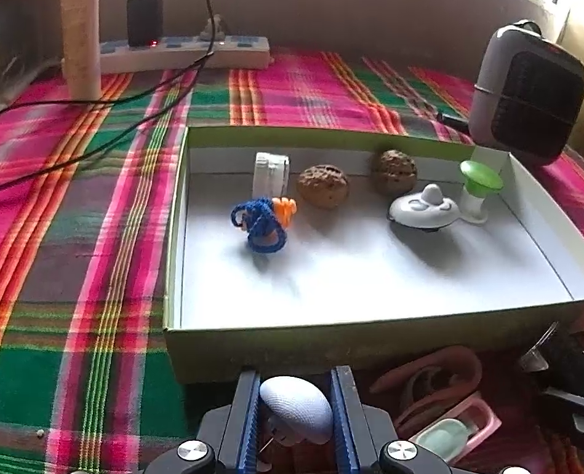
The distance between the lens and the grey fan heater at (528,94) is 28.9 cm.
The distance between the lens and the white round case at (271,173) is 20.8 cm.
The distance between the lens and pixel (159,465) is 6.7 cm.
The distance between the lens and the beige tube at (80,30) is 27.1 cm.
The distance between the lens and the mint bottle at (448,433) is 11.0 cm.
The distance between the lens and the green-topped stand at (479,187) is 22.3 cm.
